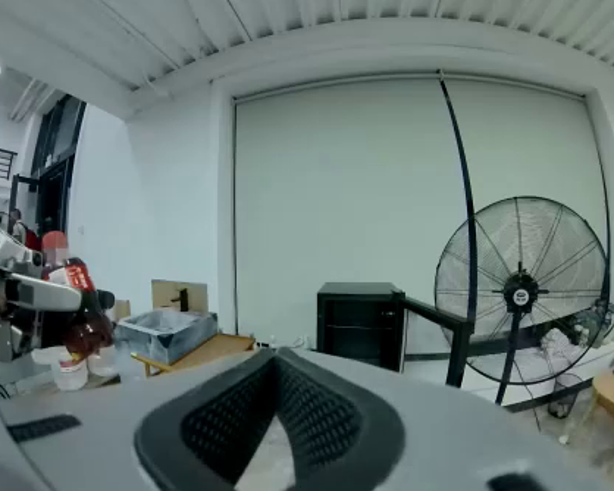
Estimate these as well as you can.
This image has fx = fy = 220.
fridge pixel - (360,324)
